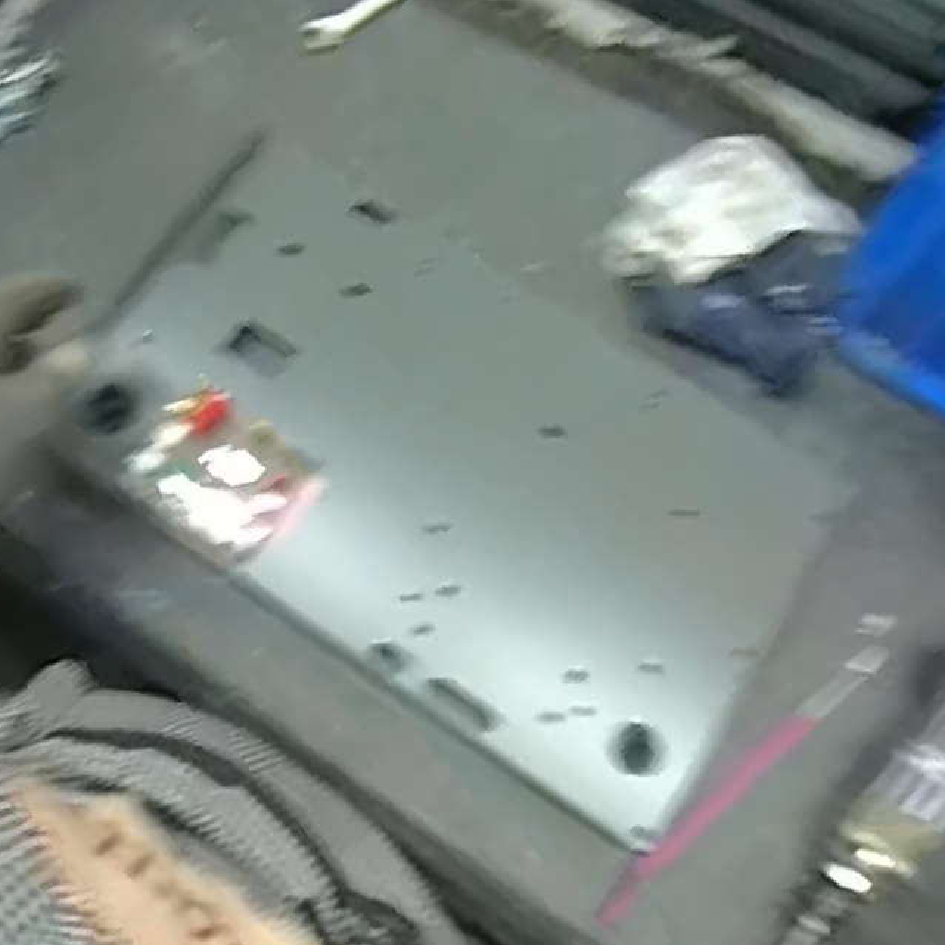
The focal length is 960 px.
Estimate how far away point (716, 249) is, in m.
0.555
